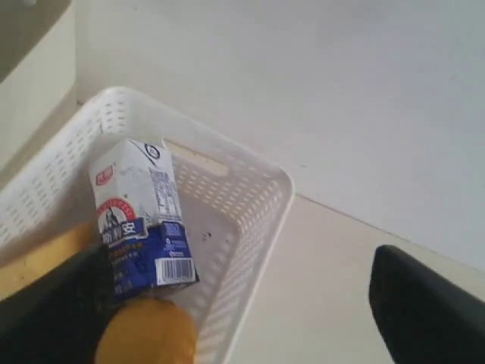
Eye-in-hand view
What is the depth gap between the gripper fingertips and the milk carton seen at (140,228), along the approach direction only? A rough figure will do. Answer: 4 in
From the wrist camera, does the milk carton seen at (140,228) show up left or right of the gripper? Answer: Left
